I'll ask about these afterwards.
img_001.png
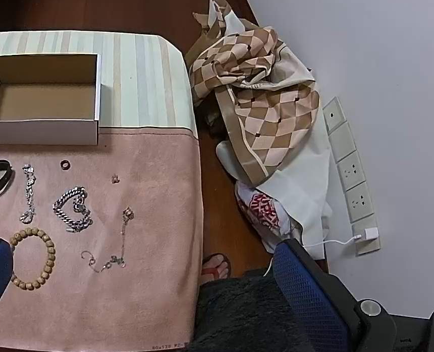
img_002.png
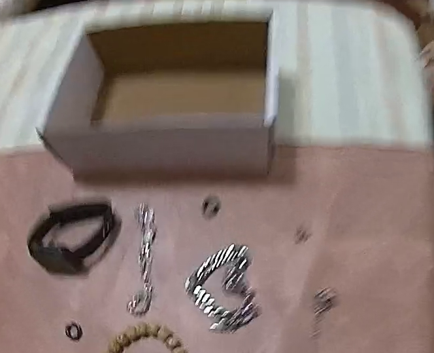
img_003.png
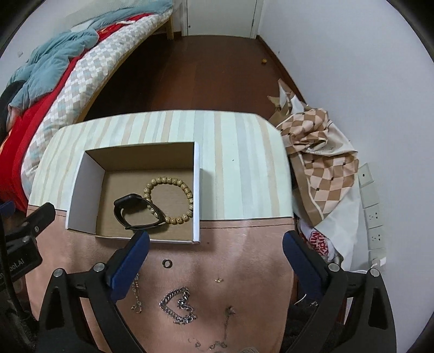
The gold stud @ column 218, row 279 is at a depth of two hundred five millimetres.
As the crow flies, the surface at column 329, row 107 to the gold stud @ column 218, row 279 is nine hundred forty-five millimetres.
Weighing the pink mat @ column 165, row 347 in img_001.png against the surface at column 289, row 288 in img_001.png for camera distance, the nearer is the surface at column 289, row 288 in img_001.png.
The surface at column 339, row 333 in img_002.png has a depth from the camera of two hundred sixty-one millimetres.
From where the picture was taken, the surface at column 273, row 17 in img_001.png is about one thousand one hundred twenty-six millimetres away.
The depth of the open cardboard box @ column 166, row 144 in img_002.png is two hundred ninety-eight millimetres.
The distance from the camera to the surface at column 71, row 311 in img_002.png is two hundred ninety-three millimetres.
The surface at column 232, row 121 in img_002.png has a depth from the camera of two hundred seventy millimetres.
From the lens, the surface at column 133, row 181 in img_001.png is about four hundred twenty-eight millimetres away.
